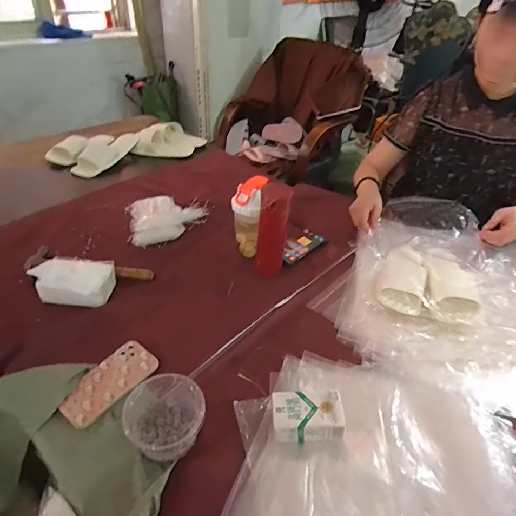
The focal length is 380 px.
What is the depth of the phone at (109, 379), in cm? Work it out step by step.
Opposite edges: (65, 417), (146, 349)
Physical size across the view: about 18.7 cm
Apparent size = sqrt((146 - 65)^2 + (417 - 349)^2) = 106 px
Depth = focal length * physical size / apparent size = 380 * 18.7 / 106 = 67.0 cm
